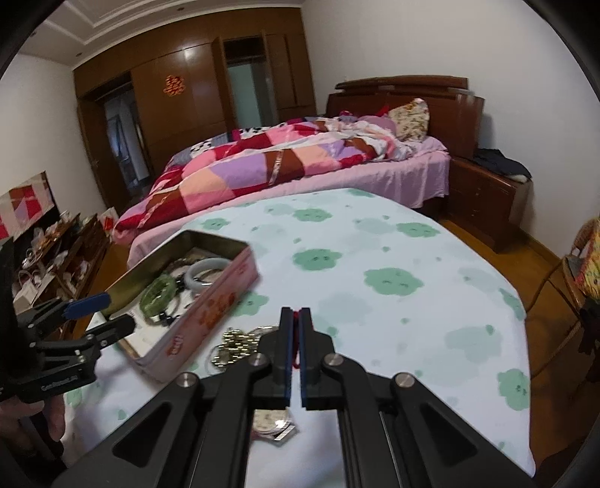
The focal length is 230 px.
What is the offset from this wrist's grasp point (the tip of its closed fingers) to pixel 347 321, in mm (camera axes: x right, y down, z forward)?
(54, 29, 94)

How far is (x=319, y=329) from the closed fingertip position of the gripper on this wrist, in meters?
0.10

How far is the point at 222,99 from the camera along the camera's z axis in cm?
257.2

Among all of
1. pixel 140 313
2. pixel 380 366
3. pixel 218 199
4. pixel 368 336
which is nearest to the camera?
pixel 380 366

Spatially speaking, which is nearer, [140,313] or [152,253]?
[140,313]

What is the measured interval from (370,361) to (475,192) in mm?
1458

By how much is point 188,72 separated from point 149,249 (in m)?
2.92

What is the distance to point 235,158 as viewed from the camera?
0.99 meters

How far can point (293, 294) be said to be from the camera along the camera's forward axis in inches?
10.55

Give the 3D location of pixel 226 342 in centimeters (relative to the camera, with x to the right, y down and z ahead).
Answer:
(-6.7, 8.6, 21.3)

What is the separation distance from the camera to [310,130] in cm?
132.7

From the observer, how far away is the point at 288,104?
287.8cm

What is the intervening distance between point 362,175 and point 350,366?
110.6 cm

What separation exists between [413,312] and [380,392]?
178 millimetres

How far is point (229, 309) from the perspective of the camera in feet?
0.86

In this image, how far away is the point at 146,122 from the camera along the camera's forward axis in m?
2.28

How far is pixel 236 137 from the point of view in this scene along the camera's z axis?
74.23 inches

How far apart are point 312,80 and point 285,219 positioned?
141.64 inches

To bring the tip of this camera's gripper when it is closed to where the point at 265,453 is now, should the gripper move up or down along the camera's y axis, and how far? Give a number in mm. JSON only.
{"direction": "down", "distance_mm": 114}

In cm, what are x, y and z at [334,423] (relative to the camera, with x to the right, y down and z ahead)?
(3.2, 13.0, 14.2)

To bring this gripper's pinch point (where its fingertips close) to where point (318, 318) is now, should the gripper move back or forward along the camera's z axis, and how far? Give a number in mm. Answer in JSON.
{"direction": "forward", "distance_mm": 105}

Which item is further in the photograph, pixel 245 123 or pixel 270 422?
pixel 245 123

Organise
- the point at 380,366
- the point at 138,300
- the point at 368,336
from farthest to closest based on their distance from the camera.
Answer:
the point at 138,300 → the point at 368,336 → the point at 380,366

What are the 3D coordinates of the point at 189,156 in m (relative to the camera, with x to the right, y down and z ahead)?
(-0.776, -0.750, 1.497)

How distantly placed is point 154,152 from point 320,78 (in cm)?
262.5

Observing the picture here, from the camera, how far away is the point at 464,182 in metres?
1.11
